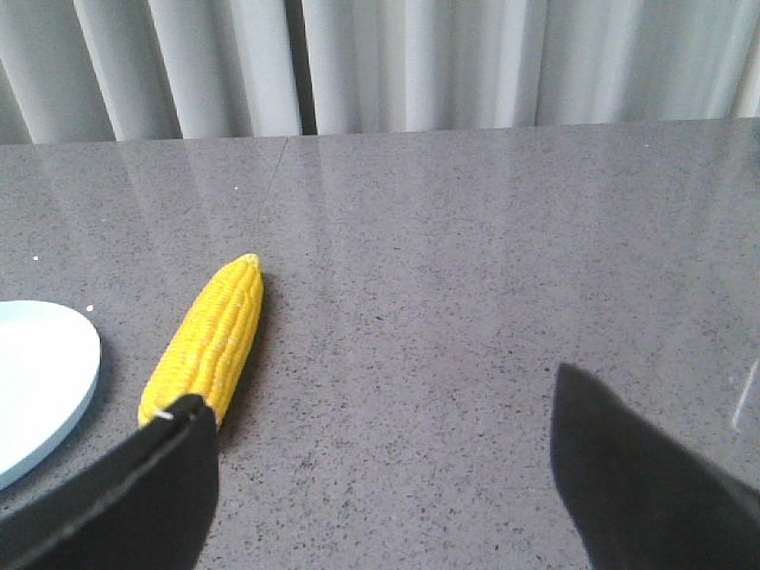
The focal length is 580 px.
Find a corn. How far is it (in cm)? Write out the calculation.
Location: (202, 362)
Edges: (177, 332), (244, 359)
Apparent size = √((244 - 177)² + (359 - 332)²) = 72 px
Physical size ≈ 4.5 cm
Depth = focal length × physical size / apparent size = 580 × 4.5 / 72 = 36.2 cm
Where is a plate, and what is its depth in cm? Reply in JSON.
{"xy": [49, 343], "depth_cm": 42.0}
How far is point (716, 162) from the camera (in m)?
0.62
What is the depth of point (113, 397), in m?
0.39
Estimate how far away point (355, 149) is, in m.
0.70
